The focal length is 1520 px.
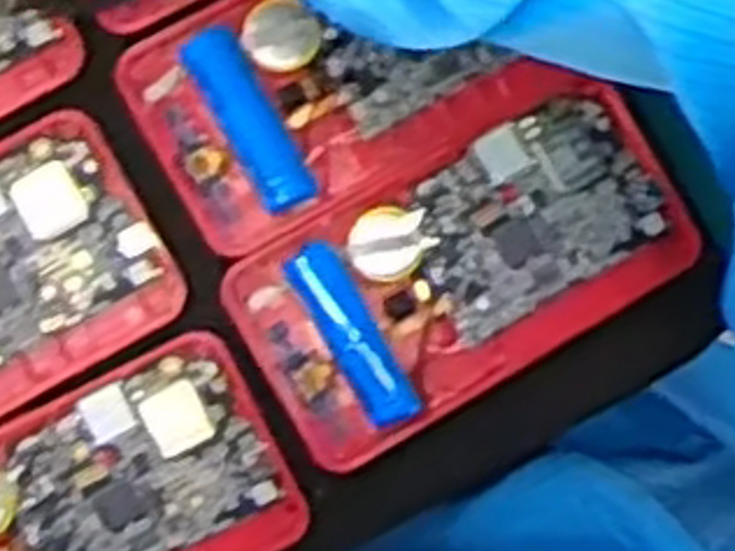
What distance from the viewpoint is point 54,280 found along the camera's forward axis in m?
0.405

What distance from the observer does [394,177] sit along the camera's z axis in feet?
1.347

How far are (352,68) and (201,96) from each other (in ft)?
0.135

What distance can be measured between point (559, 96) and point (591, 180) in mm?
25

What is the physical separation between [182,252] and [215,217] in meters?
0.013

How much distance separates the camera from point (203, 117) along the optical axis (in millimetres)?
407

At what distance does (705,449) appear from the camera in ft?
1.725

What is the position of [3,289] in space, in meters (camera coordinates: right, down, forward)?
(-0.096, 0.004, 0.406)

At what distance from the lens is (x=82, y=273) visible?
40.6cm

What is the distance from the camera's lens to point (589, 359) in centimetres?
42.0

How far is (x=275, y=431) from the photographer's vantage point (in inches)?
15.97

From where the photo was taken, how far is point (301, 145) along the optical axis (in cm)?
40.7

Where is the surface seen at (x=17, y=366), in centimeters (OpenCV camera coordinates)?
(-9.3, 2.4, 40.8)

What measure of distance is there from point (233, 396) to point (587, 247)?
0.104 meters

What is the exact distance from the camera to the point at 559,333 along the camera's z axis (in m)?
0.413

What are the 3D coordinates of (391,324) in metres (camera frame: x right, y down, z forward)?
(0.007, 0.013, 0.407)

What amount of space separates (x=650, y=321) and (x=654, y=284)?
0.038ft

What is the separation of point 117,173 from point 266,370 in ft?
0.215
